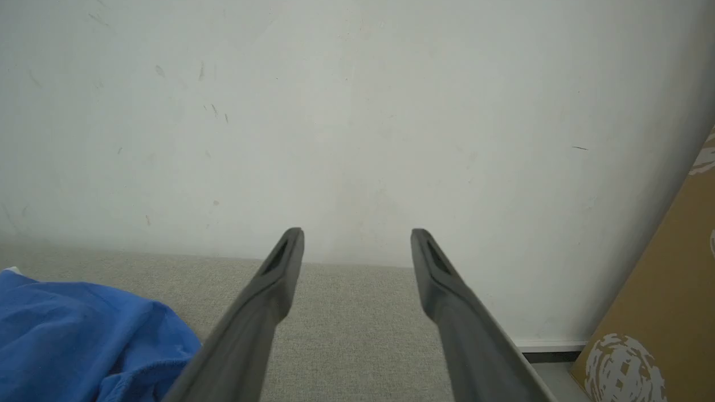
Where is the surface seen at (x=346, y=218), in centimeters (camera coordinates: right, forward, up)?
(-2.1, 51.7, -3.2)

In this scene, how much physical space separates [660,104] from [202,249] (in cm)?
88.8

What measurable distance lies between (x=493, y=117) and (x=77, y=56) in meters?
0.657

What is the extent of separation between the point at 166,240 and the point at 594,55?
810 mm

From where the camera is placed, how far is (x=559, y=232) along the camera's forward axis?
56.8cm

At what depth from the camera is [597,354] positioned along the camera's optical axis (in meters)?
0.618

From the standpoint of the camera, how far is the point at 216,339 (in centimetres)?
6.0

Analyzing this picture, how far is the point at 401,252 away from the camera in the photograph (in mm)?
549

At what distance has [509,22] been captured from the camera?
422 millimetres

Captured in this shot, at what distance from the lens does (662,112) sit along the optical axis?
0.487 m

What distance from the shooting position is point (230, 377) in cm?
5.4

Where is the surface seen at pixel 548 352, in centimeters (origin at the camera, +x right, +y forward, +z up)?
(49.4, 69.9, -39.1)

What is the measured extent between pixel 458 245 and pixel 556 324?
1.232 feet

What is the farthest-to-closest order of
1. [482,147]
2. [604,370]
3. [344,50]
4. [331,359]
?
[604,370] > [482,147] > [344,50] > [331,359]

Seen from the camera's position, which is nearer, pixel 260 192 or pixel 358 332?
pixel 358 332

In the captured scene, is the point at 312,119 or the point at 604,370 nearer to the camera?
the point at 312,119

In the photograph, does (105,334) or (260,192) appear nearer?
(105,334)

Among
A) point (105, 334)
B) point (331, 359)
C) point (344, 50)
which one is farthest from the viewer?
point (344, 50)

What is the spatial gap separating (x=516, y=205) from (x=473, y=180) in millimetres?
109

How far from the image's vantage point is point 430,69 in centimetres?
43.9

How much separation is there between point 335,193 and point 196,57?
0.297m

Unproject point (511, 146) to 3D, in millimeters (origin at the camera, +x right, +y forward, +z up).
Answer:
(276, 495, 98)

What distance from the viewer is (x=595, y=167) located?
20.47 inches
